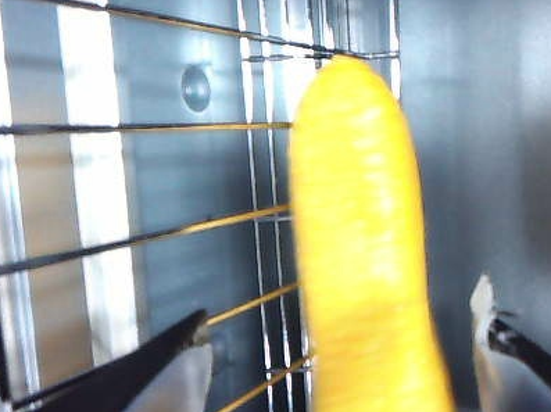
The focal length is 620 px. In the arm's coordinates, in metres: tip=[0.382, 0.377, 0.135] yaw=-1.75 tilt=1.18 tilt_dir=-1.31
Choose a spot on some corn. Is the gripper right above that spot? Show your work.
Corn: pixel (371, 318)
Where the gripper would land: (346, 326)
Error right in the image ≈ -0.003 m
Error up in the image ≈ 0.002 m
Image right, in the arm's axes = (cos(yaw), sin(yaw)) = (cos(-1.75), sin(-1.75)) = (-0.178, -0.984)
Image up, in the arm's axes = (-sin(yaw), cos(yaw)) = (0.984, -0.178)
Move = error right × image right + error up × image up = -0.003 × (-0.178, -0.984) + 0.002 × (0.984, -0.178) = (0.003, 0.003) m
Goal = tip + move = (0.382, 0.377) + (0.003, 0.003) = (0.385, 0.380) m
Length of the move = √(0.003² + 0.003²) = 0.004 m
Lined up (within 0.02 m)? 0.004 < 0.02, so yes
